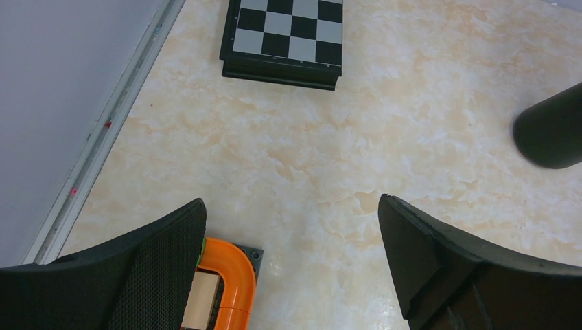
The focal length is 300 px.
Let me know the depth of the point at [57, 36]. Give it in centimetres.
31.7 centimetres.
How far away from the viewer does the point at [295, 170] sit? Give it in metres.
0.378 metres.
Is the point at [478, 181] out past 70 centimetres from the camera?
No.
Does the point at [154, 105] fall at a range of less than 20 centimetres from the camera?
No.
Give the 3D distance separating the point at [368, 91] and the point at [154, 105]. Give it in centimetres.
29.4 centimetres.
